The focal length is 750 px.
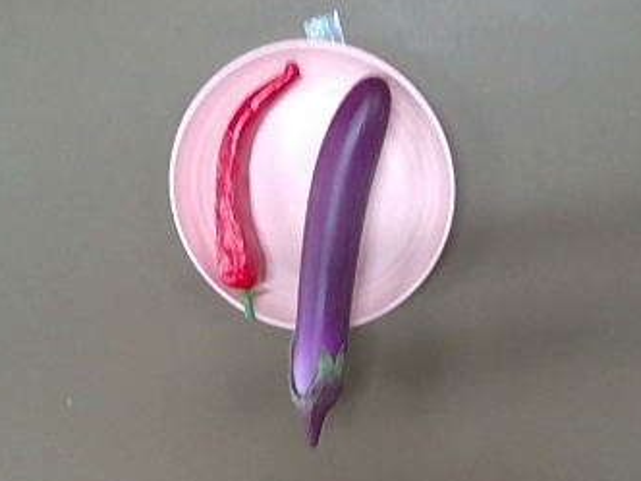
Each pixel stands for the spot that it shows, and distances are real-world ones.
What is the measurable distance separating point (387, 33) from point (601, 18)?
13.8 cm

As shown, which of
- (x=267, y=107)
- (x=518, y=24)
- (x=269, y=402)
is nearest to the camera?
(x=518, y=24)

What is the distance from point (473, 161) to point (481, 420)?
0.641 ft

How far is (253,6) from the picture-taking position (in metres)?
0.518

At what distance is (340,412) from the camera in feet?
1.880

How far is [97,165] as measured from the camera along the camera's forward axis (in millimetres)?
559

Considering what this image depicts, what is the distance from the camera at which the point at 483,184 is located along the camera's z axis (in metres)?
0.519

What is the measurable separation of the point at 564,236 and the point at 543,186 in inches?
1.53

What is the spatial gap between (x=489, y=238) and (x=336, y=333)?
0.417 ft

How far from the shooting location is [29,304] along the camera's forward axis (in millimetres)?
594

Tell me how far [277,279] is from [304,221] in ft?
0.154

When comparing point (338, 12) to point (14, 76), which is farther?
point (14, 76)

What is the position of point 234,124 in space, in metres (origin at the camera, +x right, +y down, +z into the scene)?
(-0.058, -0.078, 0.524)

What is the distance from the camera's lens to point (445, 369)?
0.553 meters

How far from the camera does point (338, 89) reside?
20.34 inches

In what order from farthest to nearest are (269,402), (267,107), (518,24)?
(269,402) → (267,107) → (518,24)

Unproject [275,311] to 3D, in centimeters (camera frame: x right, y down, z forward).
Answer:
(-3.3, 5.3, 54.9)

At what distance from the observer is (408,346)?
0.553 m

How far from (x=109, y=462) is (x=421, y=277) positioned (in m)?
0.307

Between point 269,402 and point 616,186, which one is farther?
point 269,402

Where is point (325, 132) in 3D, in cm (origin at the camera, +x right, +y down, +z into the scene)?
(0.4, -7.4, 52.4)

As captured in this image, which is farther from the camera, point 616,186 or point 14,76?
point 14,76

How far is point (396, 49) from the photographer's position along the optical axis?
509mm
